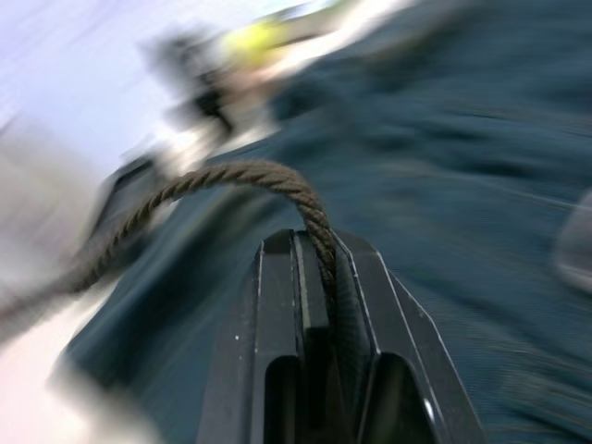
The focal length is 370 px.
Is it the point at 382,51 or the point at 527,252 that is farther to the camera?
the point at 382,51

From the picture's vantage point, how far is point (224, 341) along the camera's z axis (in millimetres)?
60

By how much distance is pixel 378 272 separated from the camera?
0.227 feet

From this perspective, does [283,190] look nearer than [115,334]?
Yes

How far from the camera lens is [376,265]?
71mm

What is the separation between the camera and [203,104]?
17.19 inches

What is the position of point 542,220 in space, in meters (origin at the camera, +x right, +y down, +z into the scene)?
(0.101, -0.001, 0.147)

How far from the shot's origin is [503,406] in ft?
0.393

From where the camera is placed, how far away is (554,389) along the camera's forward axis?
113 millimetres

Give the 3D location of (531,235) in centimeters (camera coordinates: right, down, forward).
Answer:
(9.6, 0.6, 14.7)

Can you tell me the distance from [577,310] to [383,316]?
101 millimetres

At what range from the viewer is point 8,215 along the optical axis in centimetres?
41.5

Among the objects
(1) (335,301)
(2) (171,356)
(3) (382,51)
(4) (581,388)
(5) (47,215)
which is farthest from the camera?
(5) (47,215)

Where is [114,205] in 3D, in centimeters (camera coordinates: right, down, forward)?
(-22.7, -2.0, 45.2)

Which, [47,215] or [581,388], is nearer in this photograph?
[581,388]

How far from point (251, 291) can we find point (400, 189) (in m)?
0.160

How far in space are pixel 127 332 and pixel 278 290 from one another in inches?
9.18

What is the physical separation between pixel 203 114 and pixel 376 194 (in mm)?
301

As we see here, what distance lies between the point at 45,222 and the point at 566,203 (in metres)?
0.503

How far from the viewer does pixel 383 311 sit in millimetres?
63

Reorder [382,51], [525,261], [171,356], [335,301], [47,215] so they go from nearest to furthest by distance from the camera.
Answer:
[335,301] → [525,261] → [171,356] → [382,51] → [47,215]

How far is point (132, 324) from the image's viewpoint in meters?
0.258

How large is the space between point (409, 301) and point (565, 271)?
0.333ft
